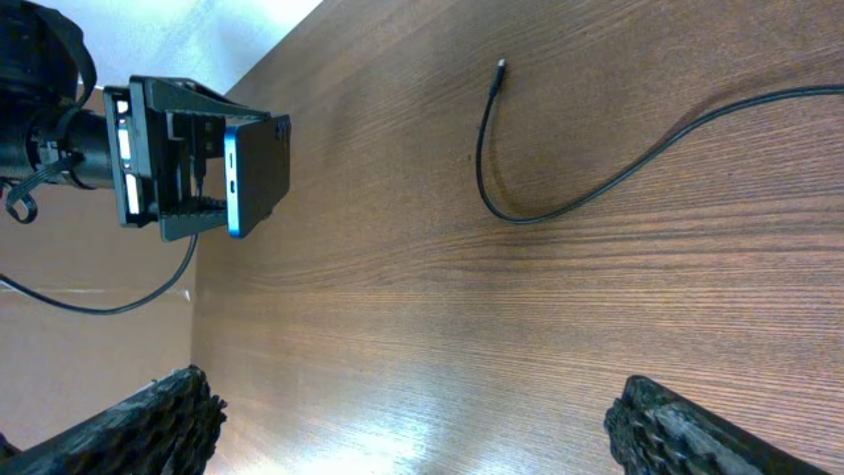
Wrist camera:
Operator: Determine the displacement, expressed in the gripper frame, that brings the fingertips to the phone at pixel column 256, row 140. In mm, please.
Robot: left: 116, up: 7 and forward: 229
